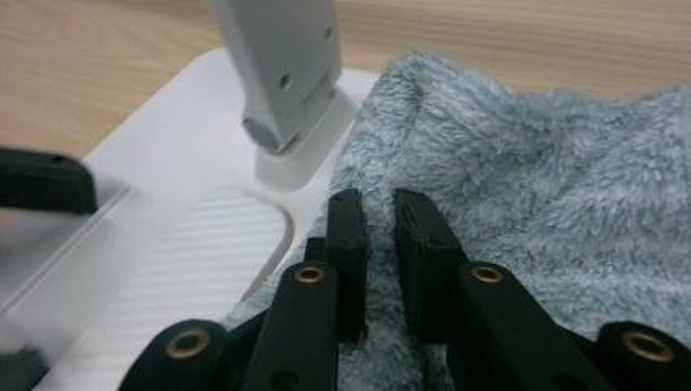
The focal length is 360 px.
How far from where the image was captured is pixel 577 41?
16.9cm

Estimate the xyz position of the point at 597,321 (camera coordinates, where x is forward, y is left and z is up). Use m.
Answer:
(0.071, -0.051, -0.025)

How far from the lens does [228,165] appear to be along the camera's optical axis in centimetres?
13.7

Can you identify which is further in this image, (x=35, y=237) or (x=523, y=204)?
(x=35, y=237)

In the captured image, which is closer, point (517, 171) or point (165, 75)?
point (517, 171)

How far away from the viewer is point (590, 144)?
91 millimetres

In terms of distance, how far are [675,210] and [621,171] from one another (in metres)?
0.013

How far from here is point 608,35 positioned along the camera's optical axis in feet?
0.553

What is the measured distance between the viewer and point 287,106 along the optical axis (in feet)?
0.332

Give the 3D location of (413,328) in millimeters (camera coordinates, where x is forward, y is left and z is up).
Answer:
(71, -14, -27)

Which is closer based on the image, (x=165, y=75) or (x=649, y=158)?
(x=649, y=158)

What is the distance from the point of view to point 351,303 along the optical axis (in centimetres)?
6.9

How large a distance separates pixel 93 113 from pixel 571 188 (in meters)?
0.230

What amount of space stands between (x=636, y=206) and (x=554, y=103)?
0.104ft

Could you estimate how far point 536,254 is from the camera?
0.081m

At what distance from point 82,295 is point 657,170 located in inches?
6.57

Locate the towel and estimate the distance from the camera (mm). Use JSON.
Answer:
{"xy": [523, 214], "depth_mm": 86}

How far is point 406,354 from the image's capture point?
7.3 cm
